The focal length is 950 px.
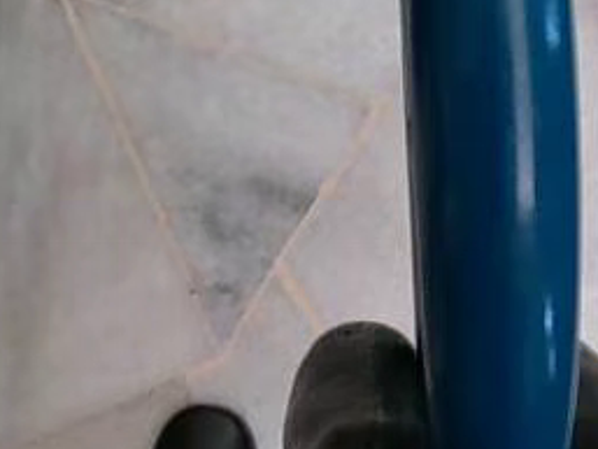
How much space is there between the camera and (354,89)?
0.624 meters

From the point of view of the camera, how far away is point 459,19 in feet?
0.206

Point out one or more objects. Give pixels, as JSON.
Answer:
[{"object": "blue hanger", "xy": [487, 101]}]

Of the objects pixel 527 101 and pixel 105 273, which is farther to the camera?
pixel 105 273

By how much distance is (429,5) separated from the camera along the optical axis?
6.4 centimetres

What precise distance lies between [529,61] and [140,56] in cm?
58.1

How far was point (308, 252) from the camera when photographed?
2.016ft

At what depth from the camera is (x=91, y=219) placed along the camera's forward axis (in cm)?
61.4

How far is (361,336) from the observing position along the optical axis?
0.099 meters

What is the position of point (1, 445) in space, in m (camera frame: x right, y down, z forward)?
(-0.194, 0.144, 0.598)

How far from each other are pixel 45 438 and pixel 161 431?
0.247 feet

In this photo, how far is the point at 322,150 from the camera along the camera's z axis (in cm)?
62.0

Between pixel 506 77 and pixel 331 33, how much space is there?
1.892 ft

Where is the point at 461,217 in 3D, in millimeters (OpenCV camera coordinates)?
(11, 0, 61)

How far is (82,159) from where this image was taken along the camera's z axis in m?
0.617

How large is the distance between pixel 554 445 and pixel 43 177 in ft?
1.927
